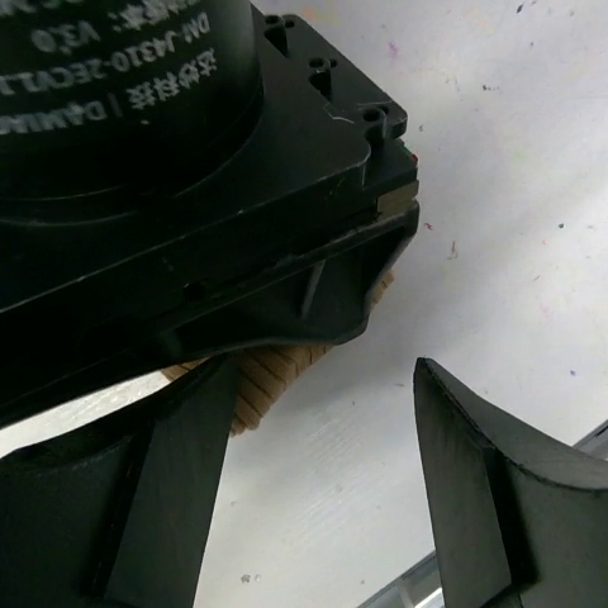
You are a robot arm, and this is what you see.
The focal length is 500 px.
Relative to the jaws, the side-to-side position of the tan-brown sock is 1.9 cm to the left.
